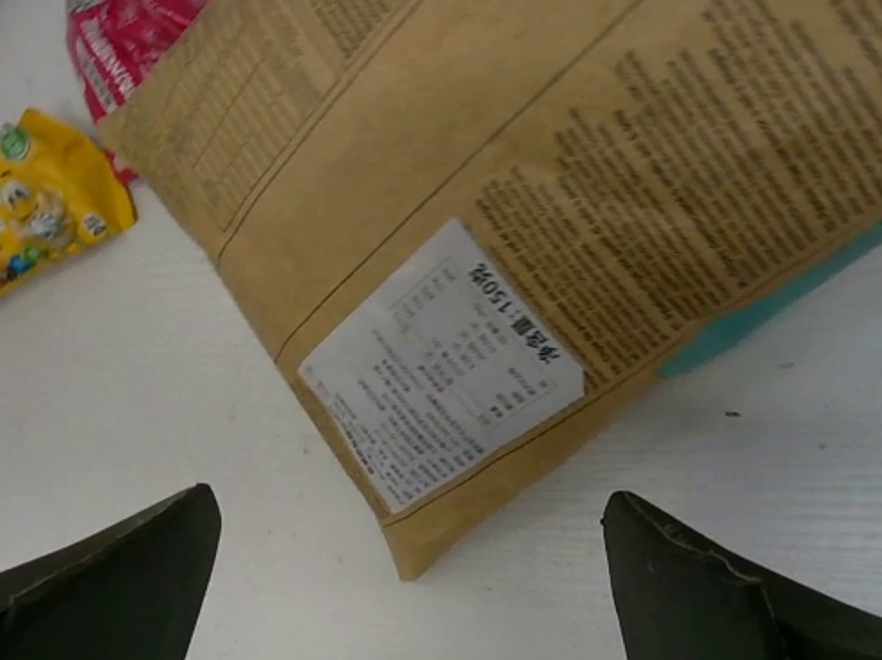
Q1. Could you tell me how far to the left or right the yellow packet seen at 43,200 is from the fingers (m)?
A1. Lining my fingers up with the yellow packet seen at 43,200 takes a sideways move of 0.164m left.

